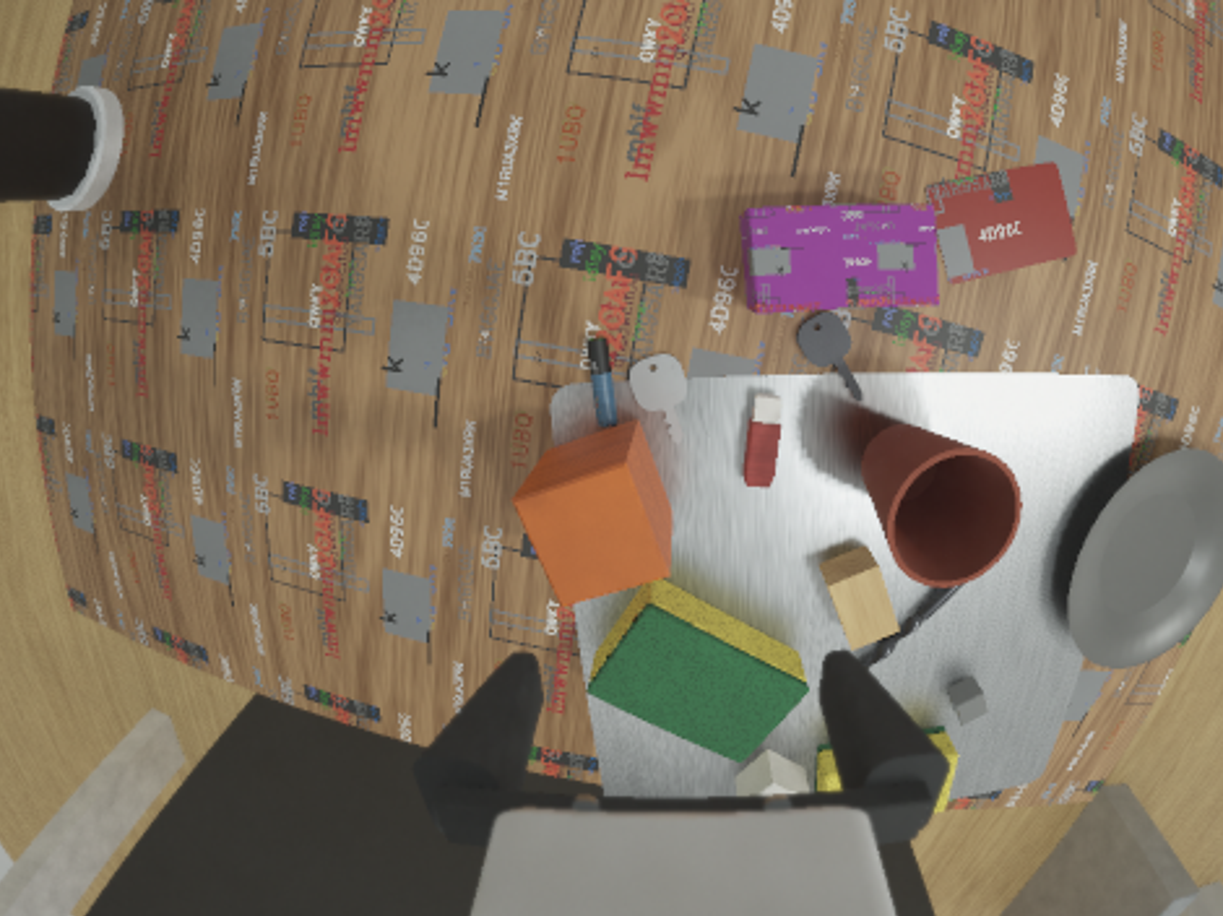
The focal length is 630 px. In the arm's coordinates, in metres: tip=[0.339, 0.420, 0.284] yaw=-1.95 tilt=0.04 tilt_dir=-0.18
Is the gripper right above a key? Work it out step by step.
Key: pixel (659, 389)
Spot straight below the gripper: (682, 455)
Error right in the image ≈ -0.011 m
Error up in the image ≈ 0.035 m
Image right, in the arm's axes = (cos(yaw), sin(yaw)) = (cos(-1.95), sin(-1.95)) = (-0.370, -0.929)
Image up, in the arm's axes = (-sin(yaw), cos(yaw)) = (0.929, -0.370)
Move = error right × image right + error up × image up = -0.011 × (-0.370, -0.929) + 0.035 × (0.929, -0.370) = (0.037, -0.003) m
Goal = tip + move = (0.339, 0.420) + (0.037, -0.003) = (0.376, 0.417) m
Distance to move = √(0.037² + (-0.003)²) = 0.037 m
Lined up (within 0.02 m)? 0.037 ≥ 0.02, so no
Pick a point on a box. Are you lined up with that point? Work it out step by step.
Box: pixel (839, 256)
Spot straight below the gripper: (682, 455)
Error right in the image ≈ 0.069 m
Error up in the image ≈ 0.103 m
Image right, in the arm's axes = (cos(yaw), sin(yaw)) = (cos(-1.95), sin(-1.95)) = (-0.370, -0.929)
Image up, in the arm's axes = (-sin(yaw), cos(yaw)) = (0.929, -0.370)
Move = error right × image right + error up × image up = 0.069 × (-0.370, -0.929) + 0.103 × (0.929, -0.370) = (0.070, -0.102) m
Goal = tip + move = (0.339, 0.420) + (0.070, -0.102) = (0.409, 0.318) m
Distance to move = √(0.070² + (-0.102)²) = 0.124 m
Lined up (within 0.02 m)? 0.124 ≥ 0.02, so no
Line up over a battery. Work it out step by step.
Battery: pixel (602, 381)
Spot straight below the gripper: (682, 455)
Error right in the image ≈ -0.039 m
Error up in the image ≈ 0.041 m
Image right, in the arm's axes = (cos(yaw), sin(yaw)) = (cos(-1.95), sin(-1.95)) = (-0.370, -0.929)
Image up, in the arm's axes = (-sin(yaw), cos(yaw)) = (0.929, -0.370)
Move = error right × image right + error up × image up = -0.039 × (-0.370, -0.929) + 0.041 × (0.929, -0.370) = (0.053, 0.021) m
Goal = tip + move = (0.339, 0.420) + (0.053, 0.021) = (0.392, 0.441) m
Distance to move = √(0.053² + 0.021²) = 0.057 m
Lined up before the move (within 0.02 m)? 0.057 ≥ 0.02, so no
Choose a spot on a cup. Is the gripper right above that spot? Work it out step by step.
Cup: pixel (940, 506)
Spot straight below the gripper: (682, 455)
Error right in the image ≈ 0.136 m
Error up in the image ≈ -0.021 m
Image right, in the arm's axes = (cos(yaw), sin(yaw)) = (cos(-1.95), sin(-1.95)) = (-0.370, -0.929)
Image up, in the arm's axes = (-sin(yaw), cos(yaw)) = (0.929, -0.370)
Move = error right × image right + error up × image up = 0.136 × (-0.370, -0.929) + (-0.021) × (0.929, -0.370) = (-0.070, -0.119) m
Goal = tip + move = (0.339, 0.420) + (-0.070, -0.119) = (0.269, 0.301) m
Distance to move = √((-0.070)² + (-0.119)²) = 0.138 m
Lined up (within 0.02 m)? 0.138 ≥ 0.02, so no
